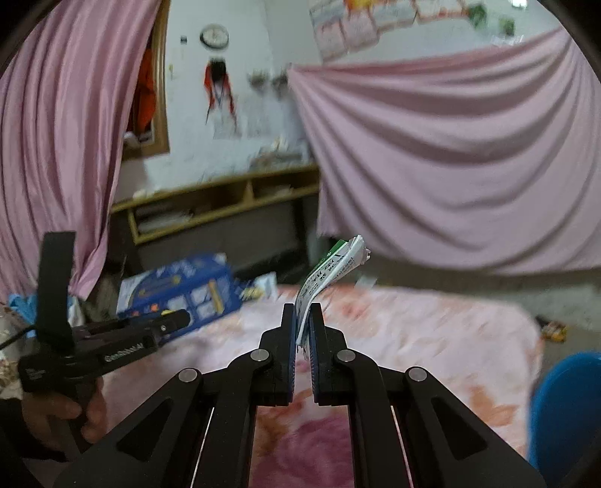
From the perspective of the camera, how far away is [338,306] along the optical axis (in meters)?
0.338

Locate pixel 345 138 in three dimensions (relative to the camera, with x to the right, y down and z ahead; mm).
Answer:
(239, -566, 1055)

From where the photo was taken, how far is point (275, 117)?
1396 mm

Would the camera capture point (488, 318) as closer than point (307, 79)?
Yes

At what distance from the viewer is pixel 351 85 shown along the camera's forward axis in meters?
0.934

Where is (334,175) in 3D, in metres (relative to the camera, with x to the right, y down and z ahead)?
(0.191, -0.391, 1.162)

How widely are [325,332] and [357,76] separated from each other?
1.243 metres

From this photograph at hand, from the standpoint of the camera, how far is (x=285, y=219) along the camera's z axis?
1.594 metres

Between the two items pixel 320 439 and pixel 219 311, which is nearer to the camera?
pixel 320 439

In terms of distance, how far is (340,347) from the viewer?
84 mm

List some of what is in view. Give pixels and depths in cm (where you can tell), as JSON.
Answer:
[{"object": "blue bin", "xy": [567, 405]}, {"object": "crumpled green-and-white wrapper", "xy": [331, 270], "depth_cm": 11.1}]

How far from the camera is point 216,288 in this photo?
32.0 cm

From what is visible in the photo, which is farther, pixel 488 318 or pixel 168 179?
pixel 168 179

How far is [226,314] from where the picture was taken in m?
0.336

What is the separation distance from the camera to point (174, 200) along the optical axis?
920 millimetres

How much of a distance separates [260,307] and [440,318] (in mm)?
266

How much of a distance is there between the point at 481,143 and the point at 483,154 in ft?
0.146

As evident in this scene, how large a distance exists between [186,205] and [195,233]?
23.0 cm
